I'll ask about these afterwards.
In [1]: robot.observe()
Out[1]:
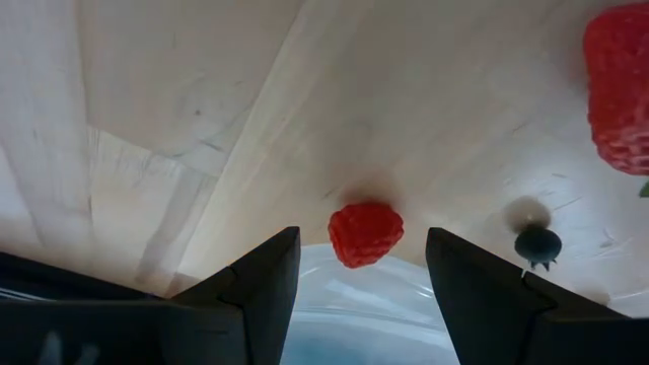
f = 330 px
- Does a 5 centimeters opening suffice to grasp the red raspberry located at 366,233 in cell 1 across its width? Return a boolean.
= true
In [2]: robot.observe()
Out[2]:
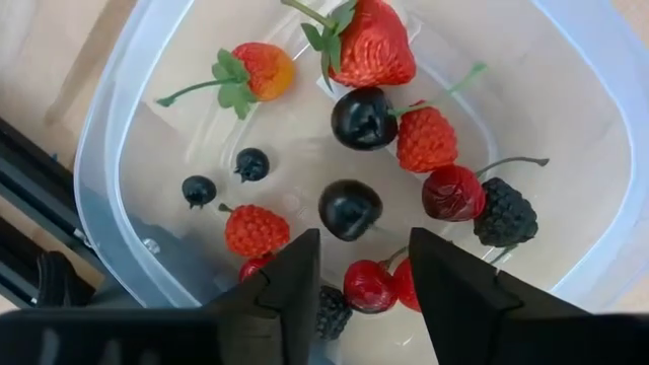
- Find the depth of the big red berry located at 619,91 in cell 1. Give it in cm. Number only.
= 6.5
